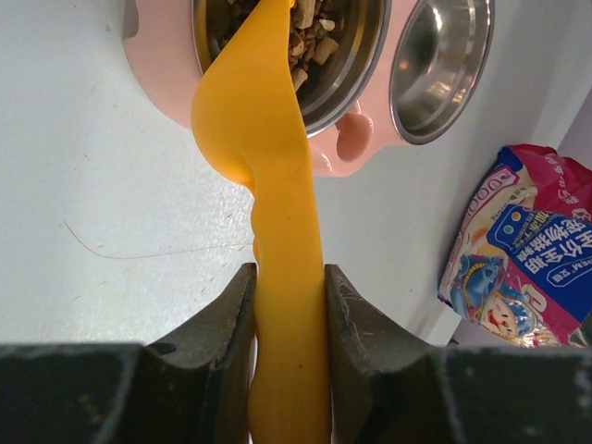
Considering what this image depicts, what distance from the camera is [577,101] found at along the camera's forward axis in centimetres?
74.6

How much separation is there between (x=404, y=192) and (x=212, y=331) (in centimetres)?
42.1

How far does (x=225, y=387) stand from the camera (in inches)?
2.52

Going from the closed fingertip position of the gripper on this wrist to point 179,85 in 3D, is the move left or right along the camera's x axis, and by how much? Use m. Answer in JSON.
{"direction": "left", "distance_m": 0.061}

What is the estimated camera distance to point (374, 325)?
87 mm

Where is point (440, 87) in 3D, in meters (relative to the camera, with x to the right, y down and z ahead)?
(0.132, -0.122, 0.359)

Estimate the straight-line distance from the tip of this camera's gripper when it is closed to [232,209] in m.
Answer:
0.17

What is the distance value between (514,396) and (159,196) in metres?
0.26

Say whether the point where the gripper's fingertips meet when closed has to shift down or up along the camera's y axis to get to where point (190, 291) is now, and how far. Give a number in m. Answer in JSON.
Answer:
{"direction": "down", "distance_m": 0.038}

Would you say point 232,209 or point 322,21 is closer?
point 322,21

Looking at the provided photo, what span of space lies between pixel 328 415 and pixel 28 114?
19.6 cm

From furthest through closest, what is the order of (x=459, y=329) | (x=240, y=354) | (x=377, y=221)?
(x=459, y=329), (x=377, y=221), (x=240, y=354)

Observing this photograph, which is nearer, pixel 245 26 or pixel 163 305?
pixel 245 26

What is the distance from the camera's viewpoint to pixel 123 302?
0.28 meters

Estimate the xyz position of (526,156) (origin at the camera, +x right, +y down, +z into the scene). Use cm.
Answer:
(33.8, -9.6, 57.4)

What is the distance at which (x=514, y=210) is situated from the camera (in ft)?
1.72

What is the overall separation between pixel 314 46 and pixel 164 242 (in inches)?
6.54

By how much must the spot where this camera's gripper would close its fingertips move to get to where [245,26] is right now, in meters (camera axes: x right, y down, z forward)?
(-0.020, -0.097, 0.011)

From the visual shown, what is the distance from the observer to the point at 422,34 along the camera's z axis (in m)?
0.34

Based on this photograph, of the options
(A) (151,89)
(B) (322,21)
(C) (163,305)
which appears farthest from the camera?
(C) (163,305)

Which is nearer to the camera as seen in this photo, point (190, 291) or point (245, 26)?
point (245, 26)

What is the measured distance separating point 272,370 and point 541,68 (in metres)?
0.64

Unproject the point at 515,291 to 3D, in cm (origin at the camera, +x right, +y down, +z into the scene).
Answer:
(27.0, 8.6, 48.2)

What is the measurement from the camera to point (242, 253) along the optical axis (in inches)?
13.41

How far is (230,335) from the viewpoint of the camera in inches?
3.20

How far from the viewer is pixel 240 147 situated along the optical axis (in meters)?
0.15

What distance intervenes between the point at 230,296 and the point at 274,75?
0.09 meters
